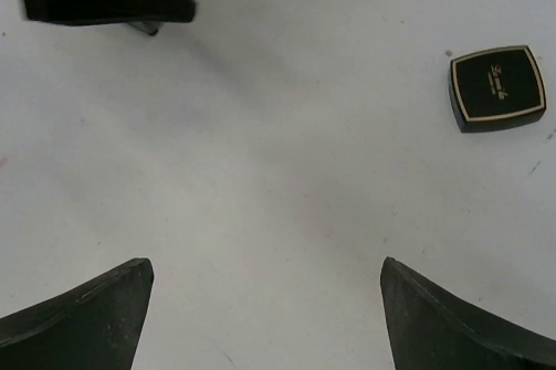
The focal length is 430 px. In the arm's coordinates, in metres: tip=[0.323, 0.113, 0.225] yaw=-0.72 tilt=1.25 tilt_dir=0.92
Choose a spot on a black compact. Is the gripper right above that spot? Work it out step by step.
Black compact: at (496, 87)
Spot straight below the gripper: (333, 332)
Offset right in the image: about 0.142 m
Offset up in the image: about 0.186 m
Image right, in the arm's axes = (cos(yaw), sin(yaw)) = (cos(-0.72), sin(-0.72)) = (0.752, -0.659)
Image up, in the arm's axes = (-sin(yaw), cos(yaw)) = (0.659, 0.752)
Move = offset right * image right + offset up * image up = 0.142 * (0.752, -0.659) + 0.186 * (0.659, 0.752) = (0.229, 0.046) m
Target = tip + move = (0.323, 0.113) + (0.229, 0.046) = (0.552, 0.159) m
Distance to move = sqrt(0.229^2 + 0.046^2) = 0.234 m
Lined up (within 0.02 m)? 0.234 >= 0.02, so no
